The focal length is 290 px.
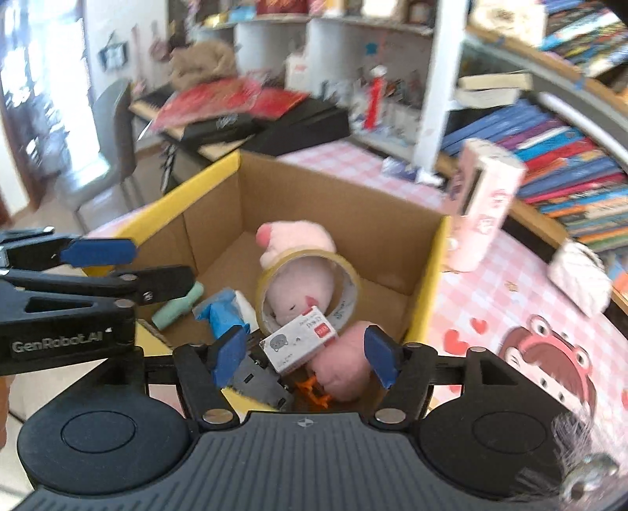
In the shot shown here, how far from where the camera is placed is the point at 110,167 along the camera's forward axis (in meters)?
1.167

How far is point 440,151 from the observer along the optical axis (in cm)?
54.1

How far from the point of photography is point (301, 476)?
1.57 inches

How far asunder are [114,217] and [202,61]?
47.89 inches

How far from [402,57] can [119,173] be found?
4.263 ft

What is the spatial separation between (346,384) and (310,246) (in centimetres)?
12.5

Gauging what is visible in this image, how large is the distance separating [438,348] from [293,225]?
0.196 metres

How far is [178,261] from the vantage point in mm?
282

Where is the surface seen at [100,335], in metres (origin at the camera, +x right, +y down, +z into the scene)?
(-0.068, 0.025, 0.079)

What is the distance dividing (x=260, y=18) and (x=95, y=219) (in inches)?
63.95

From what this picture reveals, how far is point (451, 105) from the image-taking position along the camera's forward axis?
1.428 feet

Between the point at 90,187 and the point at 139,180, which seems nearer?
the point at 90,187

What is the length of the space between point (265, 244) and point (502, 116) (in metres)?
0.507

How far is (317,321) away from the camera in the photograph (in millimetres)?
218

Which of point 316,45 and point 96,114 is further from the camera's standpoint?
point 96,114

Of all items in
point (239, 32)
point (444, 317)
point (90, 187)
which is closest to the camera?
point (444, 317)

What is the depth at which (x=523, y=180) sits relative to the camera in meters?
0.431

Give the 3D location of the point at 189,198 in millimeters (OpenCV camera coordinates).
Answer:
(-111, -61, 263)

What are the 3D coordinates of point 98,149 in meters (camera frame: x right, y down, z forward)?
(-1.152, -0.623, 1.250)

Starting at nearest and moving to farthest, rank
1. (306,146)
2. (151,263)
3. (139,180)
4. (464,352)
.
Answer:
1. (151,263)
2. (464,352)
3. (306,146)
4. (139,180)

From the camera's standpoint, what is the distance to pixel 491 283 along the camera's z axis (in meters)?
0.344

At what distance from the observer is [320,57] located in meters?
0.677

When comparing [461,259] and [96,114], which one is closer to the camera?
[461,259]
